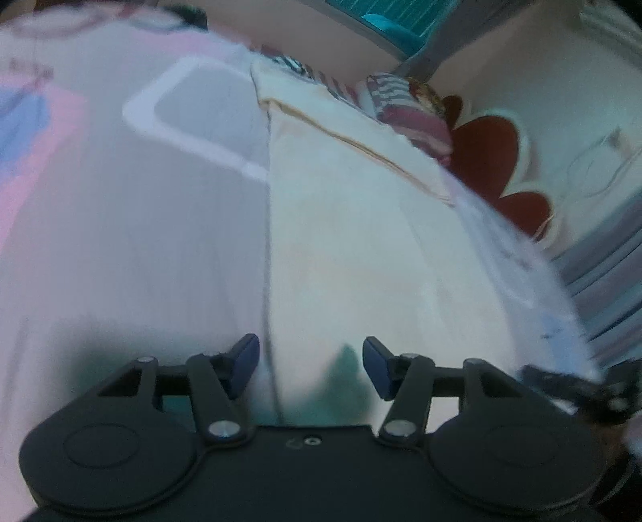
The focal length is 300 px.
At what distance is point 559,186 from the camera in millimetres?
1091

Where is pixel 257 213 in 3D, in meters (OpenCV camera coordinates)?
(-0.038, -0.042, 0.203)

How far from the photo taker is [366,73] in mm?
1723

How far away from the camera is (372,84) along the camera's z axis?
1.587m

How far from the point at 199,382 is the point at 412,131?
1.638 metres

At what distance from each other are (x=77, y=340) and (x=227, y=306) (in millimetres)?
79

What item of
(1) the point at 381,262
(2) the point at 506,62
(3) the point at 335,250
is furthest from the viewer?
(2) the point at 506,62

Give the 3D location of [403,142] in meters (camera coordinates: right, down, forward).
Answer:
(0.186, -0.268, 0.547)

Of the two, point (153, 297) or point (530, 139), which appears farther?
point (530, 139)

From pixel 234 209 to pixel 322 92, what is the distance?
392 millimetres

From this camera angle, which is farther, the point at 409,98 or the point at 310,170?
the point at 409,98

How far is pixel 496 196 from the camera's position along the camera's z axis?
4.521 feet

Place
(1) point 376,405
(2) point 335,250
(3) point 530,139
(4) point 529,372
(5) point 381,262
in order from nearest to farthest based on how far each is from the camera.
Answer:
(1) point 376,405 → (2) point 335,250 → (5) point 381,262 → (4) point 529,372 → (3) point 530,139

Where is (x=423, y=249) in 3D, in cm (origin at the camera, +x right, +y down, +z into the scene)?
(12.8, -2.9, 32.7)

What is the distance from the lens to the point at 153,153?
0.577ft

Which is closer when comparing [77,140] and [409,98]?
[77,140]

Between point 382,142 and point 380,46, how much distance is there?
175.7cm

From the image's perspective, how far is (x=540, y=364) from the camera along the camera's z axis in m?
0.410

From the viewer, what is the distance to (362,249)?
9.87 inches

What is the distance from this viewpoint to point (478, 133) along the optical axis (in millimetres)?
1523

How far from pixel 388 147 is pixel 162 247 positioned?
437 mm

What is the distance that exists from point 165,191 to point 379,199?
0.239m

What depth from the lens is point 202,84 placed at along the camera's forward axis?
26.5 cm
